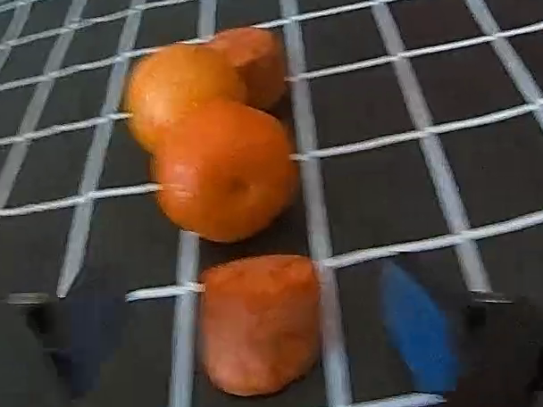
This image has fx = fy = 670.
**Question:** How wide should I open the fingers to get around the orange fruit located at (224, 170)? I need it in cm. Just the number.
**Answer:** 3.9

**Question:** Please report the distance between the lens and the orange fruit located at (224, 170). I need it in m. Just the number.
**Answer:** 0.176

